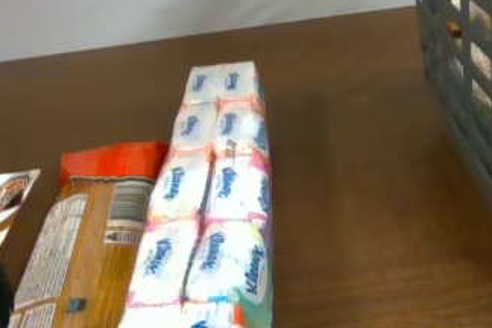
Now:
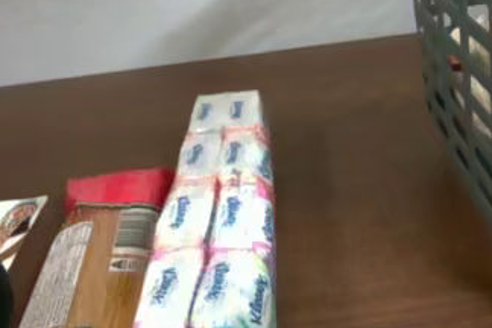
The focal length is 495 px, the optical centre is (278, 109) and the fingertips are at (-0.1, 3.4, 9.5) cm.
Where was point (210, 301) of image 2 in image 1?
[205, 271]
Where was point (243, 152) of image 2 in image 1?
[238, 123]
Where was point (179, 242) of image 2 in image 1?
[174, 213]
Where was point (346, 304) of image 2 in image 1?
[344, 274]
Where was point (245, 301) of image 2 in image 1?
[240, 271]
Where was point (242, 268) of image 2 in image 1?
[237, 238]
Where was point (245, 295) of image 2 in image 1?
[240, 265]
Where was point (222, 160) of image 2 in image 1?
[217, 131]
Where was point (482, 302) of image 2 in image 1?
[479, 272]
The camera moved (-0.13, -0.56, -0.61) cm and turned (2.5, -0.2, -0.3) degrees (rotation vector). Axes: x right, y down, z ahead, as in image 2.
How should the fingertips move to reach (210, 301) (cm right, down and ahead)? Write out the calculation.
Same point in image 1: (205, 271)
Lens distortion: small
Without the rotation = (205, 271) rotated by (-2.5, 0.2, 0.3) degrees = (205, 295)
Parallax in y = 295 - 301 = -6 px, too small to triangulate
Estimated depth ≈ 22.8 cm
Right of the camera = (x - centre x) * depth / focal length = (210 - 278) * 22.8 / 495 = -3.1 cm
Down from the camera = (y - centre y) * depth / focal length = (301 - 109) * 22.8 / 495 = 8.8 cm
From the fingertips = (right, down, depth) - fingertips = (-3.1, 8.8, 22.8) - (-0.1, 3.4, 9.5) = (-3.0, 5.4, 13.3) cm
Is that point where the fingertips would close? no
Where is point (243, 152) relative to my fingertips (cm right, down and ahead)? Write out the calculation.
Same point in image 1: (238, 123)
Lens distortion: small
Without the rotation = (238, 123) rotated by (-2.5, 0.2, 0.3) degrees = (240, 144)
Parallax in y = 144 - 152 = -8 px, too small to triangulate
Estimated depth ≈ 32.9 cm
Right of the camera = (x - centre x) * depth / focal length = (243 - 278) * 32.9 / 495 = -2.3 cm
Down from the camera = (y - centre y) * depth / focal length = (152 - 109) * 32.9 / 495 = 2.9 cm
From the fingertips = (right, down, depth) - fingertips = (-2.3, 2.9, 32.9) - (-0.1, 3.4, 9.5) = (-2.2, -0.5, 23.4) cm
Is that point where the fingertips would close? no
